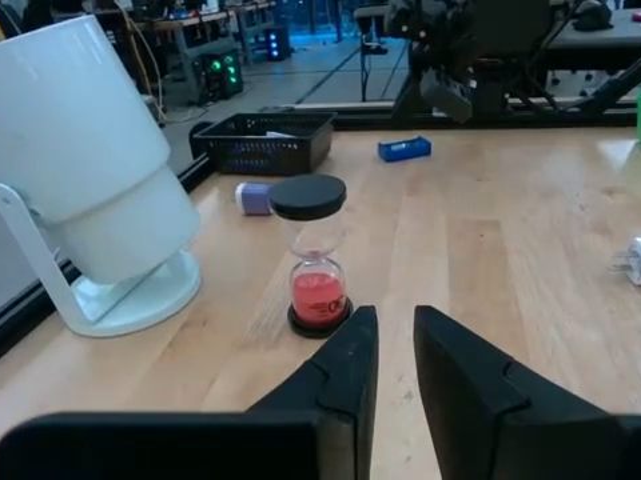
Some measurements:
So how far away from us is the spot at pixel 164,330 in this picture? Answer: 30.8 centimeters
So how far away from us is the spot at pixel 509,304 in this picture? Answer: 28.8 centimeters
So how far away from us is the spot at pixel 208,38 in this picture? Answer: 391.4 centimeters
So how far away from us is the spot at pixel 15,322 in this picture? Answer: 31.7 centimeters
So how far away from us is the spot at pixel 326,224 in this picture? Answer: 24.8 centimeters
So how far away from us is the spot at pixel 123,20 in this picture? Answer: 351.5 centimeters
